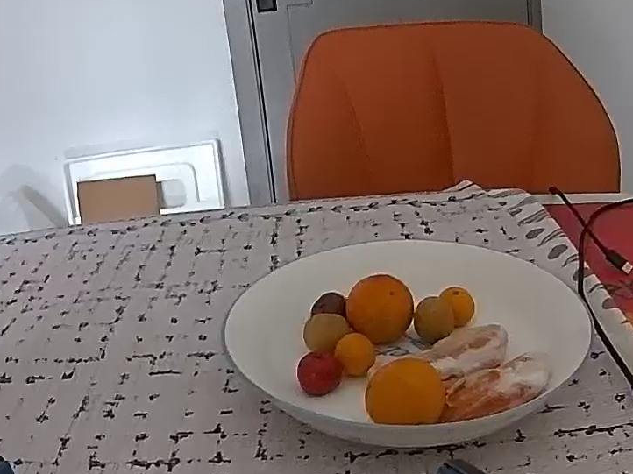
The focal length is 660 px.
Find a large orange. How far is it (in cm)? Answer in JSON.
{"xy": [379, 302], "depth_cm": 37.1}
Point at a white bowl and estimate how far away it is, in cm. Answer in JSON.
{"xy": [515, 294], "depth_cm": 37.8}
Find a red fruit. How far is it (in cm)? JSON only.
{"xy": [321, 374], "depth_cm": 34.5}
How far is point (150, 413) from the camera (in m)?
0.366
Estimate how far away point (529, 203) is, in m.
0.544
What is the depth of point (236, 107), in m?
1.782
